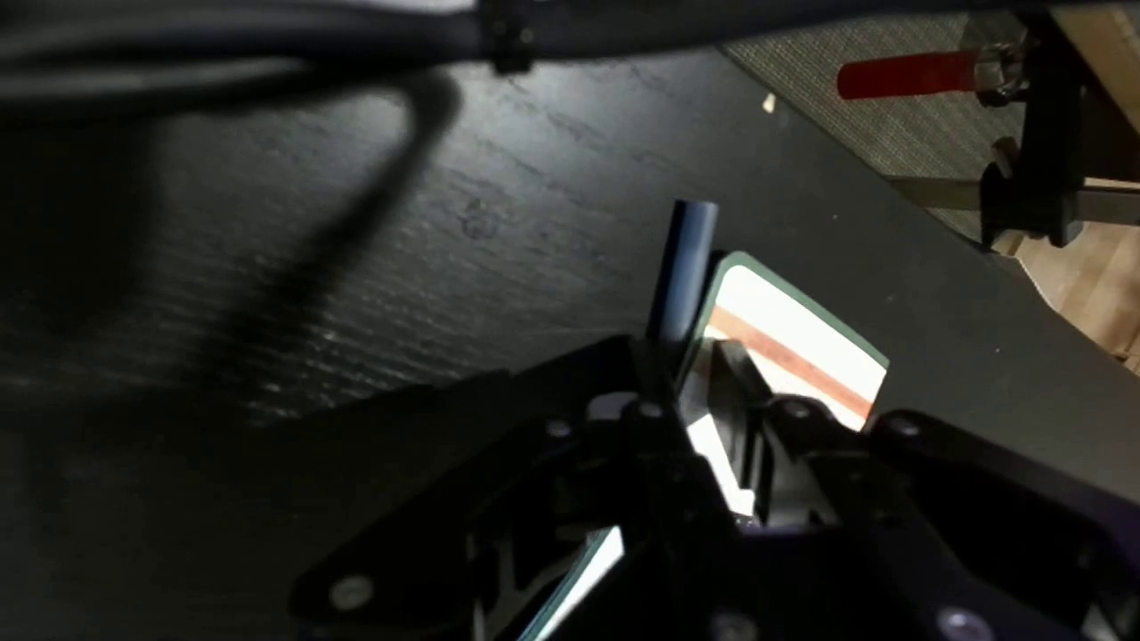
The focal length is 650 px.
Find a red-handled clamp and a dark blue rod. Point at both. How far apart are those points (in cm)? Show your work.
Red-handled clamp: at (907, 76), depth: about 35.1 cm
Dark blue rod: at (686, 263), depth: about 16.3 cm
Difference in the image plane: about 19.2 cm
Depth difference = 35.1 - 16.3 = 18.8 cm
Distance = sqrt(difference in the image plane^2 + depth difference^2) = sqrt(19.2^2 + 18.8^2) = 26.9 cm
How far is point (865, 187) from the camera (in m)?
0.20
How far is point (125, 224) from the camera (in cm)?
11.2
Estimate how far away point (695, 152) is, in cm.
16.6
